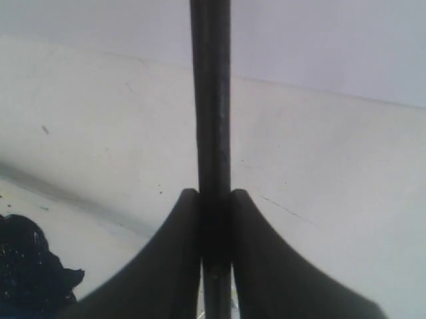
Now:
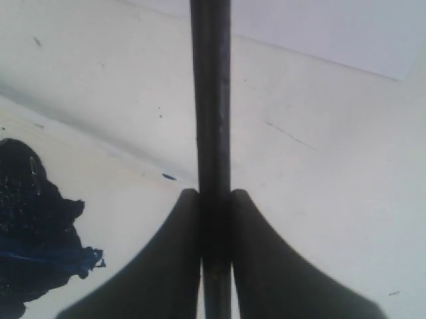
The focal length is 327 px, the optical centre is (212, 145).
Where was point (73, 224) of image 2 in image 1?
[73, 291]
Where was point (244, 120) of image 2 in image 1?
hidden
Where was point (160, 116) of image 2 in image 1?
[161, 192]
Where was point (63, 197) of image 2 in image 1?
[64, 267]
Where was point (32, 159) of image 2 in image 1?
[36, 234]
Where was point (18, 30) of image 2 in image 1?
[27, 119]
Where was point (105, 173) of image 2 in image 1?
[106, 245]
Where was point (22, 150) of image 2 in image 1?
[27, 225]
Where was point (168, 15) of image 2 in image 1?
[170, 105]
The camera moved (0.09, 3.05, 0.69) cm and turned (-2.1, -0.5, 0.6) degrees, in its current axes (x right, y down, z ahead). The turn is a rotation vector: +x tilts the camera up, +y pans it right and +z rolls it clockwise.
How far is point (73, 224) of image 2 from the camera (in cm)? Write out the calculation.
Same point in image 1: (73, 291)
Lens distortion: small
With the camera's turn undone = (73, 291) rotated by (2.1, 0.5, -0.6) degrees = (80, 278)
Shift in y = 278 − 224 = 54 px
Pixels from centre = 278 − 145 = 133 px
Depth = (focal length × move down − pixels from centre × move ahead) ÷ shift = (327 × 3.05 − 133 × 0.69) ÷ 54 = (997.35 − 91.77) ÷ 54 = 905.58 ÷ 54 = 16.8 cm
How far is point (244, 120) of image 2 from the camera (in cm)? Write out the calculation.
Same point in image 1: hidden, so can't triangulate
Depth ≈ 15.3 cm
